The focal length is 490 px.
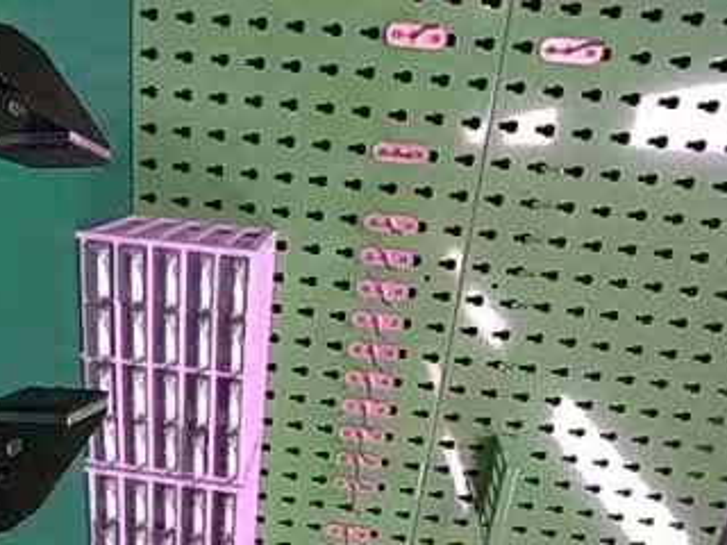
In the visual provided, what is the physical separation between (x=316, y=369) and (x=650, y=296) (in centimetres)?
50.3

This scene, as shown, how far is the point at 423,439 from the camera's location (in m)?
0.818

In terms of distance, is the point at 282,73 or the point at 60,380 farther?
the point at 282,73

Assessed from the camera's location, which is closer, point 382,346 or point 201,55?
point 201,55

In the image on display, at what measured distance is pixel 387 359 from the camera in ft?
2.526

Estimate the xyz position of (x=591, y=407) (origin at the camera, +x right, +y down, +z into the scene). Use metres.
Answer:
(0.366, 0.219, 0.826)

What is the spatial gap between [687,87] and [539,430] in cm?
52.8

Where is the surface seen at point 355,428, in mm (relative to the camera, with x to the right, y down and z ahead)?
(-14, 254, 799)

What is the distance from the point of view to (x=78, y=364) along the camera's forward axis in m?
0.597

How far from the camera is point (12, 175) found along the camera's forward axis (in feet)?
1.441

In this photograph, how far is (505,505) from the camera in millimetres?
745

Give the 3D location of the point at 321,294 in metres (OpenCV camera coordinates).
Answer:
(-0.065, 0.033, 0.741)

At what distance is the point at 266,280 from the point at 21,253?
302 millimetres

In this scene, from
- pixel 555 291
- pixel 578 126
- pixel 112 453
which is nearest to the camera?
pixel 112 453

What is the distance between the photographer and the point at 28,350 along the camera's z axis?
1.611ft

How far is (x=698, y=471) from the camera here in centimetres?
82.7

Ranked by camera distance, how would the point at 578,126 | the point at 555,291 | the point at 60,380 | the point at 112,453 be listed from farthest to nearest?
1. the point at 555,291
2. the point at 578,126
3. the point at 112,453
4. the point at 60,380

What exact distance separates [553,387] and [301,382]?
0.392 meters

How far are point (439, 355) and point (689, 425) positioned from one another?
0.404 m

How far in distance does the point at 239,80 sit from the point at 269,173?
0.430 ft

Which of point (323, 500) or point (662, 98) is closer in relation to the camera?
point (662, 98)

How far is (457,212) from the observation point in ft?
2.337

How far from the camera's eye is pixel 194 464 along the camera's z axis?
0.629m
